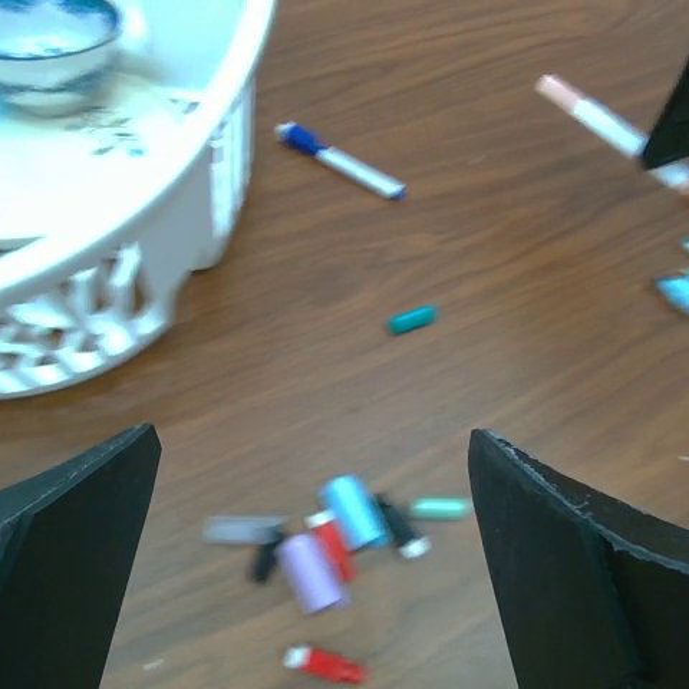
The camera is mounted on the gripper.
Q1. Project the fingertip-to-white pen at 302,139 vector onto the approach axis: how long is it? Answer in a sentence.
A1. In the pointing direction, the distance still to close between the jaws and the white pen at 302,139 is 32.9 centimetres.

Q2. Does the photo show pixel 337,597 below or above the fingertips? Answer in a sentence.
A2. Pixel 337,597 appears below the fingertips in the photo.

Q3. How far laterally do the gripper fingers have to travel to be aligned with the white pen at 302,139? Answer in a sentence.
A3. The left/right gap between the gripper fingers and the white pen at 302,139 measures 2.1 centimetres to the left.

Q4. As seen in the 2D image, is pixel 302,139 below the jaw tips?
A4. No.

